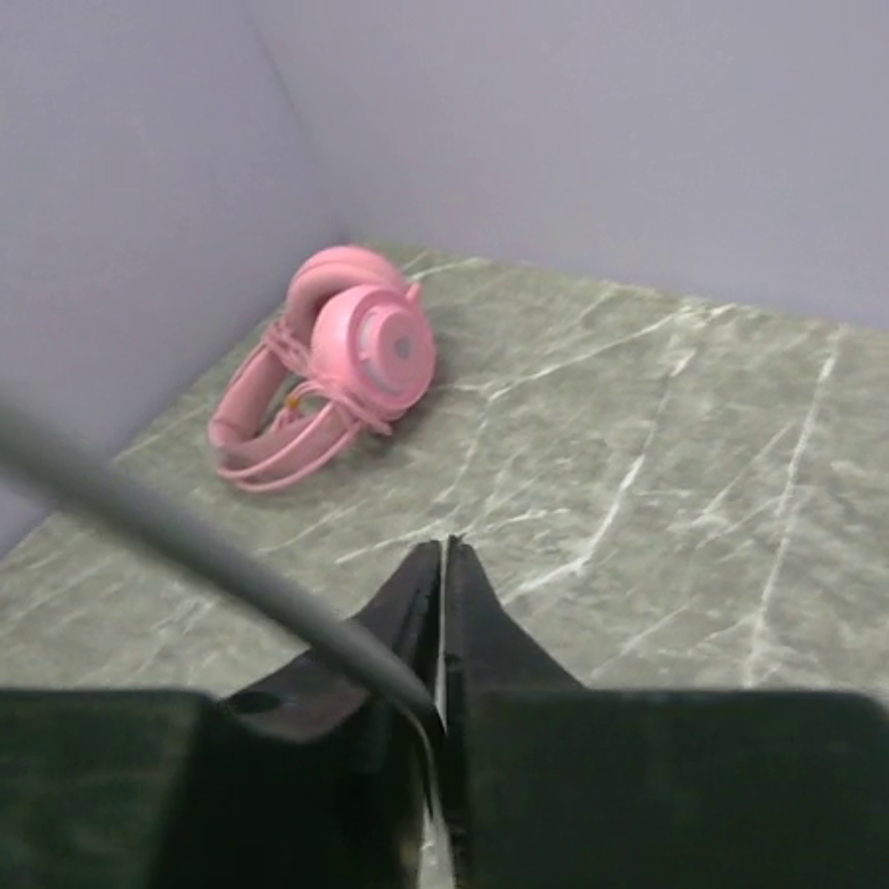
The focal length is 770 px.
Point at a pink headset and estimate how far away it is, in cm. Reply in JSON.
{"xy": [351, 333], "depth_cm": 57.0}
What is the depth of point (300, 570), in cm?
55.9
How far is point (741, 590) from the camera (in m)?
0.444
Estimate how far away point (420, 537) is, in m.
0.545
